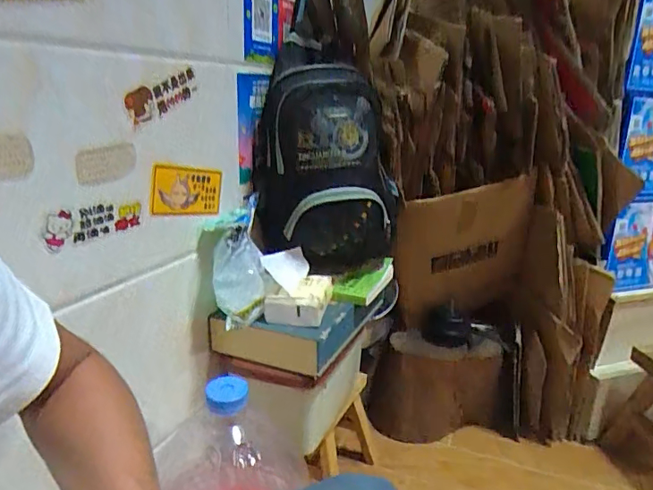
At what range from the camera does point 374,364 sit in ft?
4.18

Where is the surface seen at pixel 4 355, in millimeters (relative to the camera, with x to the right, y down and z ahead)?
(-212, 73, 330)

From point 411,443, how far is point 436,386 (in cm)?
15.8

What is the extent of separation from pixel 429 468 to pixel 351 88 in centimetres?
88.9

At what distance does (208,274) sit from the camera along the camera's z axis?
2.820 ft

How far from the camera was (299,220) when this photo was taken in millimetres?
934

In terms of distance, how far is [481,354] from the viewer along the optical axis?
123.9 centimetres

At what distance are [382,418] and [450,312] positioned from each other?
0.33m

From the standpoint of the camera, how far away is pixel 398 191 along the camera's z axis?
41.48 inches

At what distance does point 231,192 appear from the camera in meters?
0.92

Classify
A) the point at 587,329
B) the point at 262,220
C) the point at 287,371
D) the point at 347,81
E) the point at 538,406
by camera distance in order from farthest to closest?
the point at 538,406 > the point at 587,329 > the point at 262,220 > the point at 347,81 > the point at 287,371

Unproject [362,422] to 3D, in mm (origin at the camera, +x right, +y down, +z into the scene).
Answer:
(87, 427, 1207)

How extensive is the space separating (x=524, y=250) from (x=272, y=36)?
0.77 m

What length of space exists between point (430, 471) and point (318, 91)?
2.961 feet

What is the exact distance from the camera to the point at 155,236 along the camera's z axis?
74.0 centimetres

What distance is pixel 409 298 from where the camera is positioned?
1.50 meters

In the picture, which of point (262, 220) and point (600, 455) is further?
point (600, 455)

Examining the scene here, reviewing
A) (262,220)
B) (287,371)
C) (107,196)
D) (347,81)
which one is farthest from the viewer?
(262,220)

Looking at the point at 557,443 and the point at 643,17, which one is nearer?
the point at 643,17

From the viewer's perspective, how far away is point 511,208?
112.9 cm

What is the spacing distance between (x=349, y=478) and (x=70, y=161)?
0.48m

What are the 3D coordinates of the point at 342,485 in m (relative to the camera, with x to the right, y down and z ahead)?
(0.015, 0.235, 0.490)

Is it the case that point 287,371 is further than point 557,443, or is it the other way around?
point 557,443
